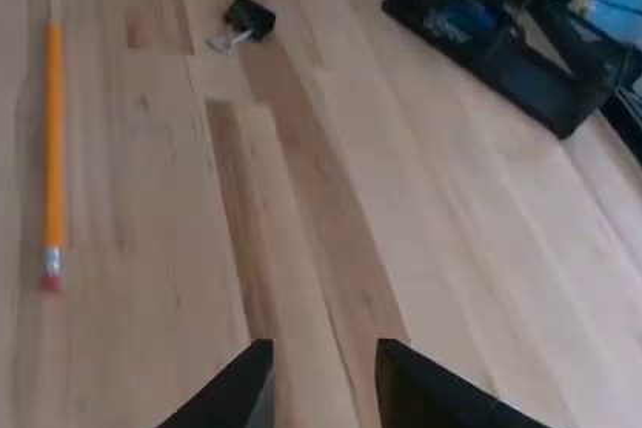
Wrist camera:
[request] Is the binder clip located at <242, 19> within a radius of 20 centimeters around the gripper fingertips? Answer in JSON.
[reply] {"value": false}
